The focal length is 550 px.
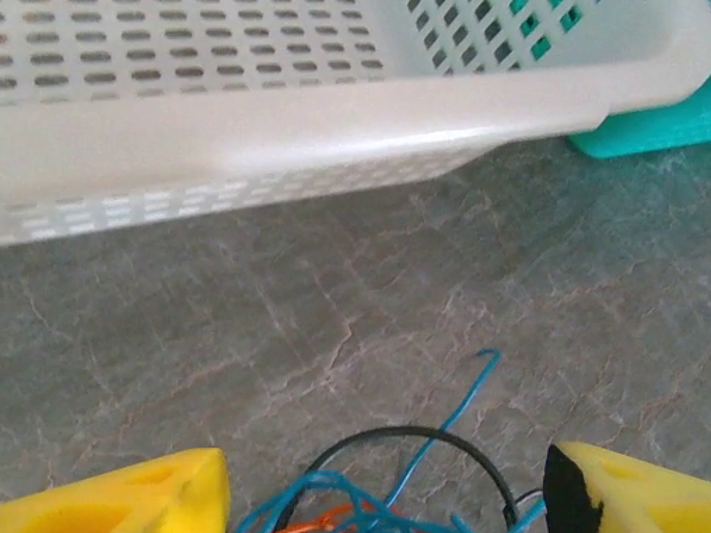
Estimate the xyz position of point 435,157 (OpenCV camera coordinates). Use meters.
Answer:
(0.027, -0.037, 0.185)

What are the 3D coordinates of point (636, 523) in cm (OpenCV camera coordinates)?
(3.3, 3.0, 6.3)

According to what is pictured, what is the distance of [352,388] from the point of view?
191mm

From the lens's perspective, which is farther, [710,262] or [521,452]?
[710,262]

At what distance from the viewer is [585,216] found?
0.26m

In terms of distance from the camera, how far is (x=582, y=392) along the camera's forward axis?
0.22 m

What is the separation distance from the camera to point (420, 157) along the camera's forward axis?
177mm

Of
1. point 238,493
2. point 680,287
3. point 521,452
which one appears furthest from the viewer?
point 680,287

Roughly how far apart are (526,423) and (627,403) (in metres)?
0.05

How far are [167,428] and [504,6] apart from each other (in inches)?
7.49

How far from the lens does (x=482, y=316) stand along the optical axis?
0.22m

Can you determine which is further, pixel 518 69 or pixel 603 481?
pixel 518 69

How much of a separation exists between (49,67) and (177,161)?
144 millimetres

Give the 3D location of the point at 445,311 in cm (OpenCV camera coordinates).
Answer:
(3.5, 1.7, 21.4)

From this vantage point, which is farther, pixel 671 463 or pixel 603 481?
pixel 671 463

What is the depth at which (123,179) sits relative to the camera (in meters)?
0.09

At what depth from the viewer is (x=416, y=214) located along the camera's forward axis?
0.747ft

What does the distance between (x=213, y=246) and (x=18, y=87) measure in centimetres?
8.5

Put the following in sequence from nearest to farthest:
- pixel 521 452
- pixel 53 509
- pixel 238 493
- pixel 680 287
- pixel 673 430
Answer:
pixel 53 509 → pixel 238 493 → pixel 521 452 → pixel 673 430 → pixel 680 287

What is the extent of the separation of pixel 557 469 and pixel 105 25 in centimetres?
21.8

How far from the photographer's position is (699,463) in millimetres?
220

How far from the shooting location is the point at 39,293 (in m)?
0.17
